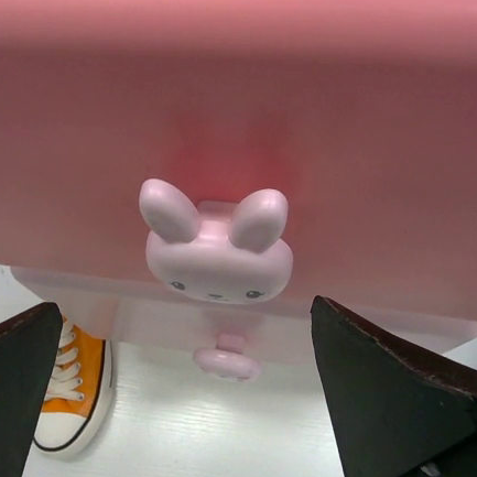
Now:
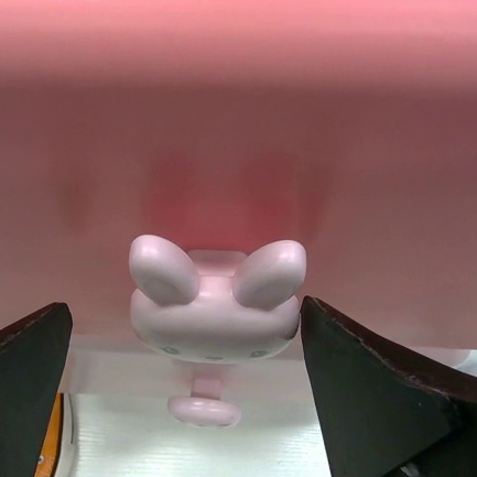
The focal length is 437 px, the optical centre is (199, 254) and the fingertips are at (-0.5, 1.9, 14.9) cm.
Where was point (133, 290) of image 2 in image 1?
[149, 231]
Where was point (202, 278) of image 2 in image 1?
[203, 221]
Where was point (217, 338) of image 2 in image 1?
[215, 275]
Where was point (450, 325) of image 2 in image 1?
[459, 298]
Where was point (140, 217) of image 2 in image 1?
[159, 169]
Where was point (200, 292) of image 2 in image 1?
[200, 233]
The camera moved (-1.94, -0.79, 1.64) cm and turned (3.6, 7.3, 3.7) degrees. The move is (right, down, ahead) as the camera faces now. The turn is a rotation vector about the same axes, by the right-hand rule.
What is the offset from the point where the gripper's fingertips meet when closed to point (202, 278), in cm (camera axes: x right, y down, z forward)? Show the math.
Same point in image 1: (203, 221)
Lens distortion: small
Corrected for the turn = (203, 221) rotated by (-3.6, -7.3, -3.7) degrees = (146, 250)
Shift in x = 146 − 202 = -56 px
Pixels from centre = 146 − 199 = -53 px
Depth = (focal length × move right − pixels from centre × move ahead) / shift = (437 × (-1.94) − (-53) × 1.64) / (-56) = (-847.78 − (-86.92)) / (-56) = -760.86 / (-56) = 13.6 cm
Right of the camera = (x − centre x) × depth / focal length = (202 − 199) × 13.6 / 437 = 0.1 cm
Down from the camera = (y − centre y) × depth / focal length = (278 − 254) × 13.6 / 437 = 0.7 cm
From the fingertips = (right, down, depth) − fingertips = (0.1, 0.7, 13.6) − (-0.5, 1.9, 14.9) = (0.6, -1.2, -1.3) cm
Between the fingers? maybe
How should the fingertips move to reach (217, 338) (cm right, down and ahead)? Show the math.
Same point in image 1: (215, 275)
Lens distortion: small
Corrected for the turn = (215, 275) rotated by (-3.6, -7.3, -3.7) degrees = (161, 303)
Shift in x = 161 − 217 = -56 px
Pixels from centre = 161 − 199 = -38 px
Depth = (focal length × move right − pixels from centre × move ahead) / shift = (437 × (-1.94) − (-38) × 1.64) / (-56) = (-847.78 − (-62.32)) / (-56) = -785.46 / (-56) = 14.0 cm
Right of the camera = (x − centre x) × depth / focal length = (217 − 199) × 14.0 / 437 = 0.6 cm
Down from the camera = (y − centre y) × depth / focal length = (338 − 254) × 14.0 / 437 = 2.7 cm
From the fingertips = (right, down, depth) − fingertips = (0.6, 2.7, 14.0) − (-0.5, 1.9, 14.9) = (1.1, 0.8, -0.9) cm
Between the fingers? yes
